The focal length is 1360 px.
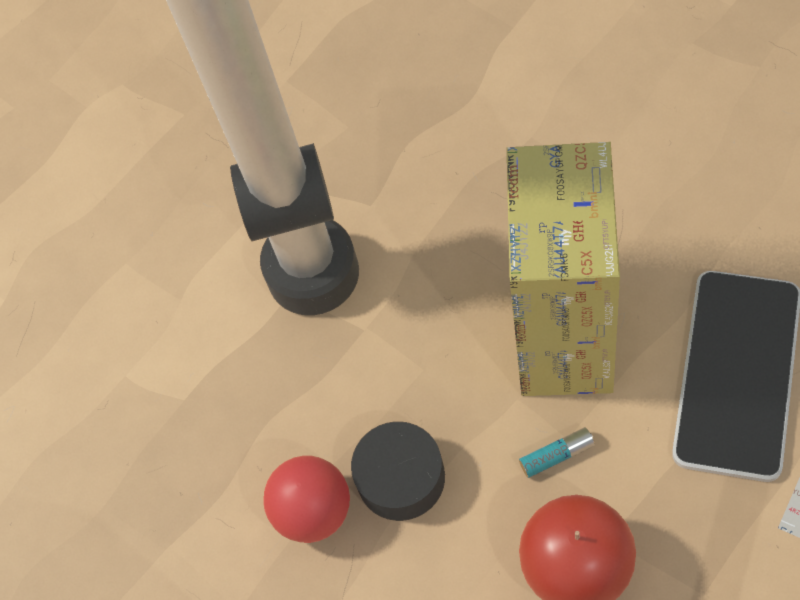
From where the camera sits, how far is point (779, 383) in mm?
910

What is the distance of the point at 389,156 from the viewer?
103.7 cm

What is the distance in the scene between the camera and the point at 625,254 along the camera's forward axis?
3.201ft

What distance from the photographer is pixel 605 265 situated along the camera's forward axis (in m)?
0.779

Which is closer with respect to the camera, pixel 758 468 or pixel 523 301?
pixel 523 301

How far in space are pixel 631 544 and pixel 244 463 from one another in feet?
0.897

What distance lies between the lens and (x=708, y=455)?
893mm

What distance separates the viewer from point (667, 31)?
1.059 meters

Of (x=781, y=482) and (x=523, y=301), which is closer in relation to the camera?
(x=523, y=301)

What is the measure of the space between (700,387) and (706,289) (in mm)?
74

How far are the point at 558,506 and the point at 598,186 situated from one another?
199 mm

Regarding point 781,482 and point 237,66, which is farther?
point 781,482

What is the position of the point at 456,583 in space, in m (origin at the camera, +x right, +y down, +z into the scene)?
(0.037, 0.184, 0.883)

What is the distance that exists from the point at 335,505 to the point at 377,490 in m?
0.033

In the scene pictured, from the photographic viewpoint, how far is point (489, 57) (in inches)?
42.03

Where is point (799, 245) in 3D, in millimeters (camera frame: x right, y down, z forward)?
(283, -39, 963)

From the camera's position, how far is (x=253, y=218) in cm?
87.0
